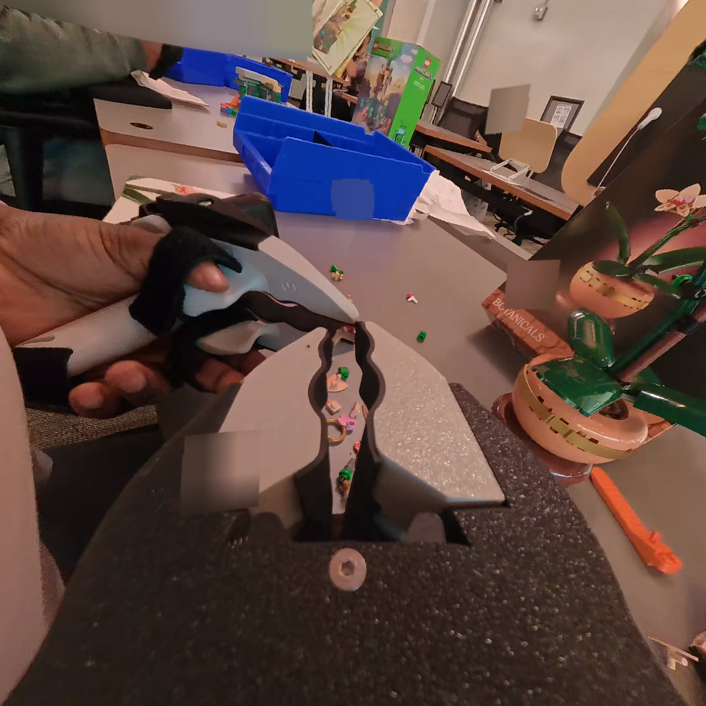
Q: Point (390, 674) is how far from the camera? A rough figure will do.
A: Roughly 4 centimetres.
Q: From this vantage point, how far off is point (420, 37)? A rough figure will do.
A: Roughly 474 centimetres.
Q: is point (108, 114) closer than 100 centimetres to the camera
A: Yes.
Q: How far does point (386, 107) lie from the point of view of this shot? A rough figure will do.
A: Roughly 88 centimetres.
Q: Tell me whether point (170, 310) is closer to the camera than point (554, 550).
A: No.
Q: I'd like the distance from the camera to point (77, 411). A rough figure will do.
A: Roughly 14 centimetres.
